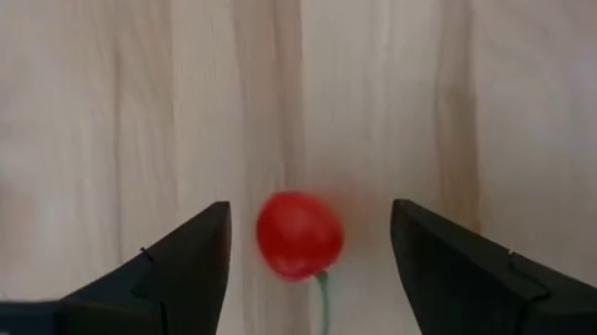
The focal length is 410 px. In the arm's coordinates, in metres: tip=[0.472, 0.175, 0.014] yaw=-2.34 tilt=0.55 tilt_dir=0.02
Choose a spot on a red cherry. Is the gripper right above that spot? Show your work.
Red cherry: at (299, 228)
Where the gripper would land: (315, 215)
Error right in the image ≈ -0.004 m
Error up in the image ≈ -0.003 m
Image right, in the arm's axes = (cos(yaw), sin(yaw)) = (cos(-2.34), sin(-2.34)) = (-0.696, -0.718)
Image up, in the arm's axes = (-sin(yaw), cos(yaw)) = (0.718, -0.696)
Move = error right × image right + error up × image up = -0.004 × (-0.696, -0.718) + (-0.003) × (0.718, -0.696) = (0.001, 0.005) m
Target = tip + move = (0.472, 0.175) + (0.001, 0.005) = (0.473, 0.180) m
Distance to move = √(0.001² + 0.005²) = 0.005 m
Lined up (within 0.02 m)? 0.005 < 0.02, so yes
